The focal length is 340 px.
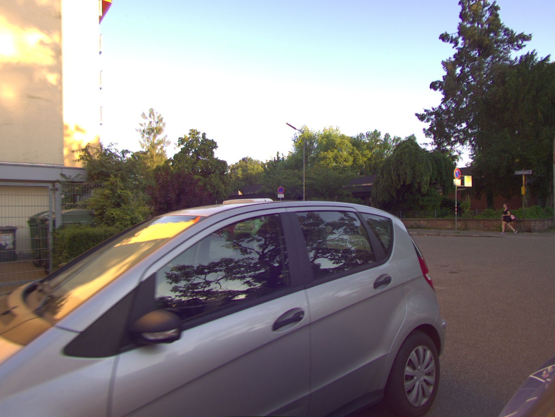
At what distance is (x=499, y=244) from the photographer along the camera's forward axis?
13871 millimetres

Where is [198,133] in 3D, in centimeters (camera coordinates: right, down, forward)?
(-1190, -1081, 5085)

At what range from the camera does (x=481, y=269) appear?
8.72m

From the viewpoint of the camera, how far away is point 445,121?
30100mm

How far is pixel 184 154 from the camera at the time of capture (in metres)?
48.7

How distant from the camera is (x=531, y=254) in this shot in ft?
35.9

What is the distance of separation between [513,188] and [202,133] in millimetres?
39212

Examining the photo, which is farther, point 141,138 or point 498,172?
point 141,138

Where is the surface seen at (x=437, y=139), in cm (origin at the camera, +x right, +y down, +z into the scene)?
(1421, -590, 3109)

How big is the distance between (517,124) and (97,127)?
31371 mm

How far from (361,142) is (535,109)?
4597 cm

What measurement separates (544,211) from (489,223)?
386 centimetres

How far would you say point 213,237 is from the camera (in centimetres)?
301

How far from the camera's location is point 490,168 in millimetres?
26285

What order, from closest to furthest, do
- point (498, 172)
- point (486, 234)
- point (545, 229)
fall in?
point (486, 234) < point (545, 229) < point (498, 172)

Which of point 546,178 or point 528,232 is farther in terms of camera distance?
point 546,178

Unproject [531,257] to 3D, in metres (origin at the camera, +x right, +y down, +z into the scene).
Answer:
(7.42, 1.38, 10.38)

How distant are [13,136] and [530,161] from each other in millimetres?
31132

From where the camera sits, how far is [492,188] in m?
27.8

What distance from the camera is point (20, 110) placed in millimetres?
11058

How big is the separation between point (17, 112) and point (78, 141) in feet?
50.0

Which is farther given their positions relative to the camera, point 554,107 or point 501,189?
point 501,189

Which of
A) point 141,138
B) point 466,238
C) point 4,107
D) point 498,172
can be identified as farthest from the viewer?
point 141,138
